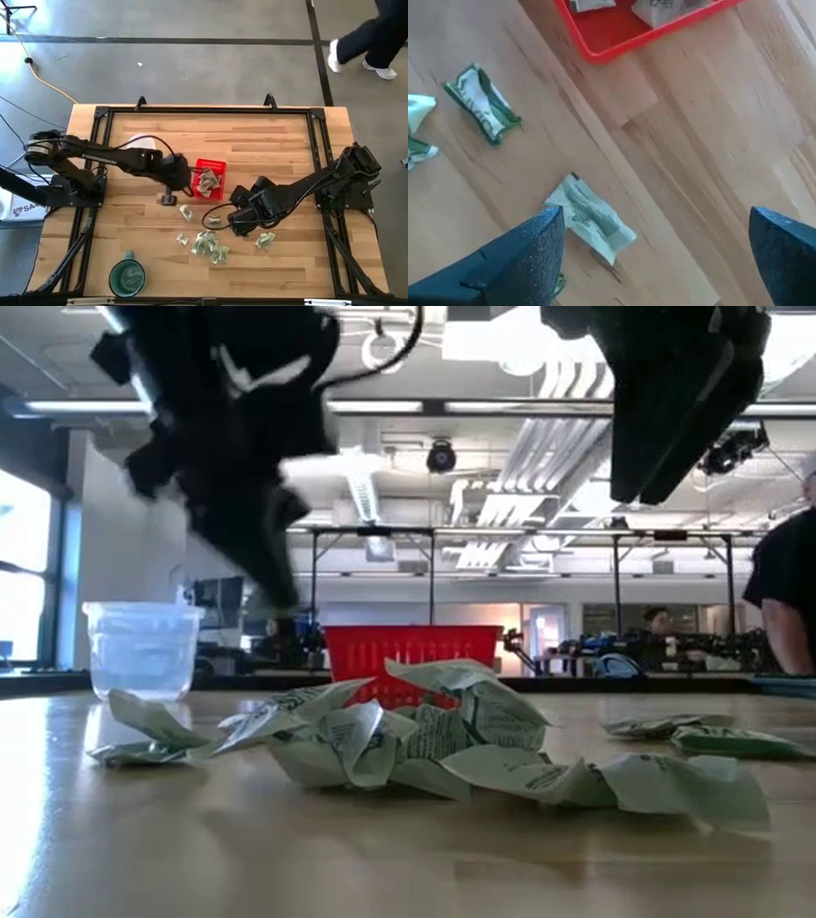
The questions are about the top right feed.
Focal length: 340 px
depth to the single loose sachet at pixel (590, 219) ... 22 cm
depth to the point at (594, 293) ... 22 cm
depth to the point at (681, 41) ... 24 cm
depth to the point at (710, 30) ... 25 cm
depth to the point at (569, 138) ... 23 cm
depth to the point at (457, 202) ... 22 cm
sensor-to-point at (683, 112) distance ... 24 cm
